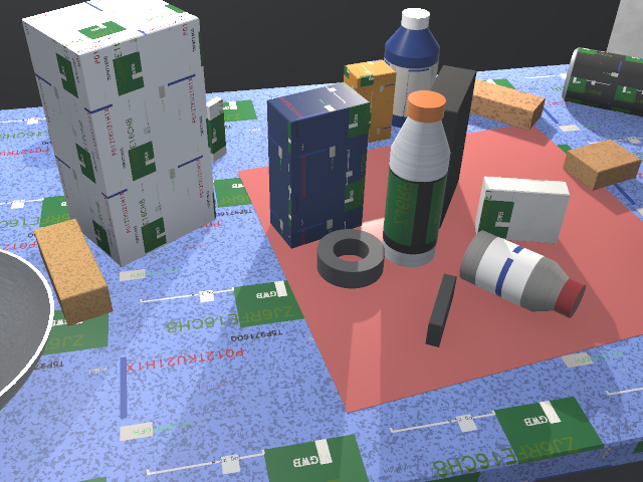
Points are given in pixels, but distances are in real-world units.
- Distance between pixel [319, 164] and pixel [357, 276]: 10.2 cm
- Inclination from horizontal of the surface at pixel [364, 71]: 1 degree
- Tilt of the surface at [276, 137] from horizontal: 90 degrees
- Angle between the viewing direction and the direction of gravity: 52 degrees
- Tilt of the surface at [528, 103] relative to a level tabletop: 0 degrees
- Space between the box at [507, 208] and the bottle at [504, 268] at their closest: 3.4 cm
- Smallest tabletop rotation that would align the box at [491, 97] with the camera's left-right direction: 32 degrees
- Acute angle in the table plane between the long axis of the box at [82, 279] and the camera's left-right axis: 61 degrees
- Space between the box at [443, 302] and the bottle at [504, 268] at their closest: 1.2 cm
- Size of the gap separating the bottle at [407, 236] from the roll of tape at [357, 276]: 0.5 cm
